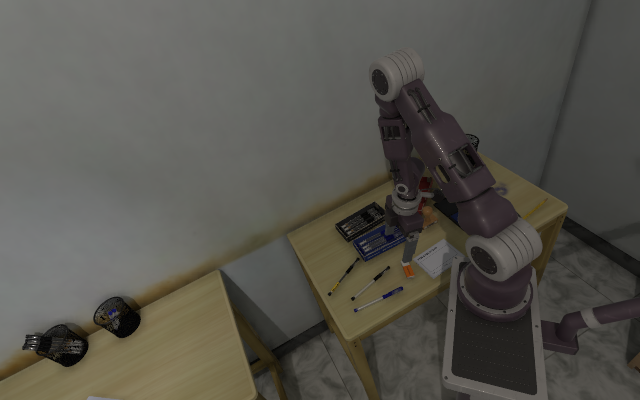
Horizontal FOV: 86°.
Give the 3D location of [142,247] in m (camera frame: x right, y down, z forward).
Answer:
(-0.521, 0.139, 1.002)

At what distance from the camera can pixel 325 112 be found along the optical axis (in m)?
1.01

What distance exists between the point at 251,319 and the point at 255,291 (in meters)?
0.17

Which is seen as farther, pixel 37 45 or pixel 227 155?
pixel 227 155

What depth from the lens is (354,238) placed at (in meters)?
1.13

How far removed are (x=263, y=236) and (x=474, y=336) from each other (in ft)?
2.48

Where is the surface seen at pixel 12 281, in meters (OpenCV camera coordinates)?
(-0.803, 0.213, 0.891)

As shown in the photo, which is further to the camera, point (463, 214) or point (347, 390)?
point (347, 390)

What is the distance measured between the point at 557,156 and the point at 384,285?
126.2 cm

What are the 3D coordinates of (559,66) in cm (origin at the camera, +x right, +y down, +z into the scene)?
(95.5, -53.2, 136.2)

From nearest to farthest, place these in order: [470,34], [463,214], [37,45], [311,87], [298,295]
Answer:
[463,214] < [37,45] < [311,87] < [470,34] < [298,295]

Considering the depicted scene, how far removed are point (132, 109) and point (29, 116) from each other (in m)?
0.19

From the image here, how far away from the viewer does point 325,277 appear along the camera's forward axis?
105.0 cm

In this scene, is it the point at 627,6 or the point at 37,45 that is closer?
the point at 37,45

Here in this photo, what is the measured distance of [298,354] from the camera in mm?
1654

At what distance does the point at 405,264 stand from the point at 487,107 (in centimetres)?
73.9

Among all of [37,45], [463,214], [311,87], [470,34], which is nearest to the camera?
[463,214]

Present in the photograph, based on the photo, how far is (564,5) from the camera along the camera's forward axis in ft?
3.90

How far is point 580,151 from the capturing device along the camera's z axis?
5.042ft

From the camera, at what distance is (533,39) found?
121.6 cm

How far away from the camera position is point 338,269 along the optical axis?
106.0cm

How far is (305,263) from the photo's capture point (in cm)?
110.5

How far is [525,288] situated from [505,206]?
0.15 m
